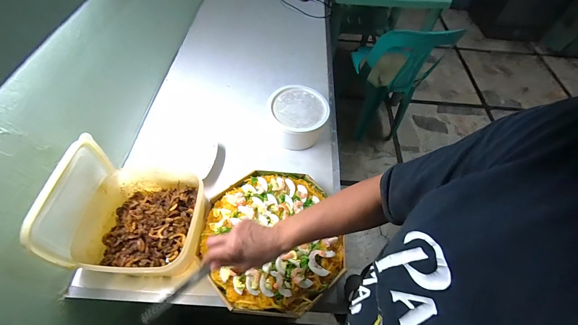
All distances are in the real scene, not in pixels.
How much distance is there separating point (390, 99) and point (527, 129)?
160.2cm

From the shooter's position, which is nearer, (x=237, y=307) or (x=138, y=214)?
(x=237, y=307)

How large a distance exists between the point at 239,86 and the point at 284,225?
2.303 ft

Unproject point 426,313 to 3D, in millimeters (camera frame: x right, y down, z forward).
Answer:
(113, 124, 215)

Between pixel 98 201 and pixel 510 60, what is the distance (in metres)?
2.799

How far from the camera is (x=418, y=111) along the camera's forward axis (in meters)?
1.757

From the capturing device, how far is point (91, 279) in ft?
1.733

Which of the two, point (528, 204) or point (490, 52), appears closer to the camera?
point (528, 204)

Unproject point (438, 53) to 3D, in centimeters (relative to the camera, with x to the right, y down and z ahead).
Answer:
(106.9, -78.2, 186.6)

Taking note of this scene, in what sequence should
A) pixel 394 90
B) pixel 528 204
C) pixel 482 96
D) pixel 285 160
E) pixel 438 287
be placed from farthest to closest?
pixel 482 96 → pixel 394 90 → pixel 285 160 → pixel 438 287 → pixel 528 204

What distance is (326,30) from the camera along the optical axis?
110.0cm

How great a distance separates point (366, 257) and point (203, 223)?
938 millimetres

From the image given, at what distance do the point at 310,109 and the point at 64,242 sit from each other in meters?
0.586

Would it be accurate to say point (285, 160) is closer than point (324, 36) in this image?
Yes

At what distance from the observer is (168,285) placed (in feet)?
1.728

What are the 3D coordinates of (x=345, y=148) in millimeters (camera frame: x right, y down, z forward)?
(348, -86, 1601)

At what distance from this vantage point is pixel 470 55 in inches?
80.79

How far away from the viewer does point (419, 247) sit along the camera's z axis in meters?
0.237

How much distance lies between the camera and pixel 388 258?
10.24 inches

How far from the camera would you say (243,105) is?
2.865 feet

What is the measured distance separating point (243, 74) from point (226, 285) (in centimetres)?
89.0

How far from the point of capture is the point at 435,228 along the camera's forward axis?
9.26 inches

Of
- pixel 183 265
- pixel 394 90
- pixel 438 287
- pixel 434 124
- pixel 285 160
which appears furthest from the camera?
pixel 434 124
